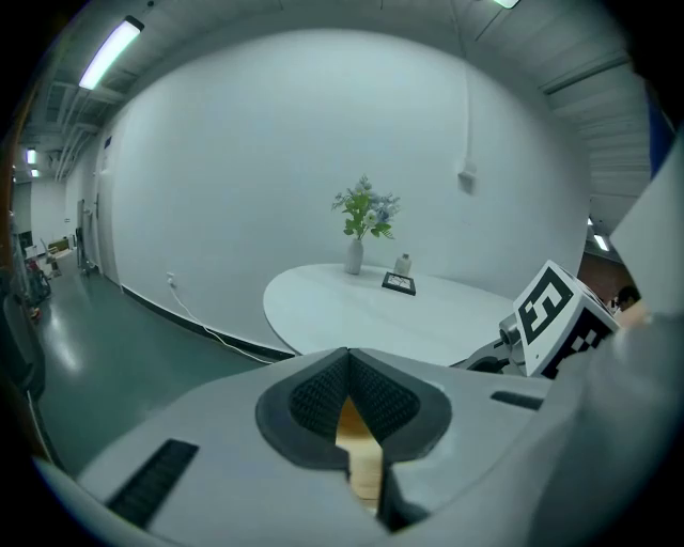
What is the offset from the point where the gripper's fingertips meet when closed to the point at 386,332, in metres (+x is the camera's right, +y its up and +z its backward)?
(0.071, -0.064, -0.179)

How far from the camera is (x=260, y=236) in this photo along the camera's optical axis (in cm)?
74.0

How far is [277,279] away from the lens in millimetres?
432

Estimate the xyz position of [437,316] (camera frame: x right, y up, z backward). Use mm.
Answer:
(241, -119, -376)

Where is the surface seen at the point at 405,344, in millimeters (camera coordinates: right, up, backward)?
(109, -131, -263)

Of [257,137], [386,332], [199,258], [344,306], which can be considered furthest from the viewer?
[199,258]

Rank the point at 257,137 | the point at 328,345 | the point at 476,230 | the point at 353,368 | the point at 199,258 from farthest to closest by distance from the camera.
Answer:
the point at 199,258, the point at 476,230, the point at 257,137, the point at 328,345, the point at 353,368

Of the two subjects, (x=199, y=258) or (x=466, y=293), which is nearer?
(x=466, y=293)

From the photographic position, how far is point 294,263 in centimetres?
77.5

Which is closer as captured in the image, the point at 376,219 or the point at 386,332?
the point at 386,332

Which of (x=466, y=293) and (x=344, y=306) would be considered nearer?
(x=344, y=306)

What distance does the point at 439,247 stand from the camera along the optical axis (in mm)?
735

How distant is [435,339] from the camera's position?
0.285 metres

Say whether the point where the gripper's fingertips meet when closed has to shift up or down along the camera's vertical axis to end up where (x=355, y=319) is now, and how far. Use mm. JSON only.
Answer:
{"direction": "down", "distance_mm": 45}

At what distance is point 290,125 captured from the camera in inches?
23.04

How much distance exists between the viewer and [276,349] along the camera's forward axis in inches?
36.97

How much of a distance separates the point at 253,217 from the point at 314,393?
841 millimetres

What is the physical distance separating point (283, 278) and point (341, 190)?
1.556 feet

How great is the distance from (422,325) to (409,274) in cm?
44.4

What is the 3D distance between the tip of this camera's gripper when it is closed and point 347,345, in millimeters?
148

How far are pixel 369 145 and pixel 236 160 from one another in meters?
0.654

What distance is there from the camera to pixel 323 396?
0.075 metres

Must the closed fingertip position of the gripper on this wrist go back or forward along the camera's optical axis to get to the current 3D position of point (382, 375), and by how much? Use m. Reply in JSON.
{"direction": "back", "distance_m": 0.036}

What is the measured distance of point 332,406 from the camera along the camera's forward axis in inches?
3.21

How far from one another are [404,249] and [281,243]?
0.594 metres

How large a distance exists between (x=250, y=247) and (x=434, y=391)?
2.921 feet

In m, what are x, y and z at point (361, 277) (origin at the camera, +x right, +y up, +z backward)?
(0.062, -0.022, -0.575)
